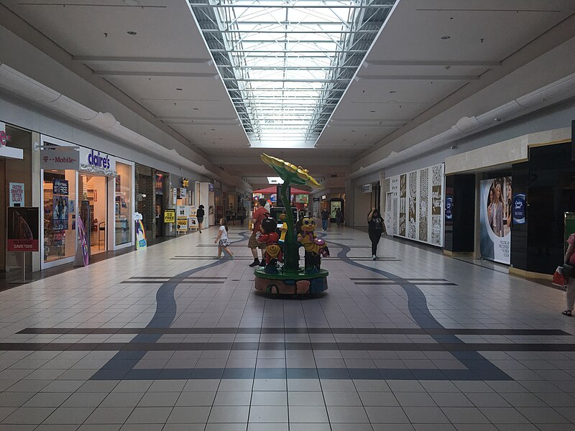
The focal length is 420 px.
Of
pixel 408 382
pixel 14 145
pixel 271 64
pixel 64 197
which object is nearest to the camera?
pixel 408 382

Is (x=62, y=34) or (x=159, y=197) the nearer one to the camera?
(x=62, y=34)

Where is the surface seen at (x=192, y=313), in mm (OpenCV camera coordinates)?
(-1330, 1370, 5887)

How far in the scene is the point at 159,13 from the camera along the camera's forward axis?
7.62 metres

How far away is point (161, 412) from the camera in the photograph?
3.02 m

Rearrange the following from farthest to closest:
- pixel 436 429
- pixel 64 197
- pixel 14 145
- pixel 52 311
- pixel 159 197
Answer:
pixel 159 197, pixel 64 197, pixel 14 145, pixel 52 311, pixel 436 429

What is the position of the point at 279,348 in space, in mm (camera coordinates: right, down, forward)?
(-79, 1395, 4410)

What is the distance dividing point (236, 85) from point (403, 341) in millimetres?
11769

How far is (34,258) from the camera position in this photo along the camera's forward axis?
9.12 meters

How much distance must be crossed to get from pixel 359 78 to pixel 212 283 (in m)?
6.95

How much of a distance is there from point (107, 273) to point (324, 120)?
13140mm

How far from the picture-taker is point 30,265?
9.03 metres

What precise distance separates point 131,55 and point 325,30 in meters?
4.61

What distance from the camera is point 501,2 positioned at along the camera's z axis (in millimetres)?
7102

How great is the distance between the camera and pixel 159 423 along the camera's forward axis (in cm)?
287

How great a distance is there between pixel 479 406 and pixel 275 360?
1791 mm

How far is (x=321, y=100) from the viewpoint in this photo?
16469 mm

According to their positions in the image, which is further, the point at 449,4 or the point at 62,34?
the point at 62,34

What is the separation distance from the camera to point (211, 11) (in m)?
9.05

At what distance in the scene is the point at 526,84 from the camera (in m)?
8.87

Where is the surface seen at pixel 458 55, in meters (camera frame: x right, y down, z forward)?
(3.94, -3.69, 9.73)

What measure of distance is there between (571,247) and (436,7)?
453cm

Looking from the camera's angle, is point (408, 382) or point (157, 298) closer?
point (408, 382)
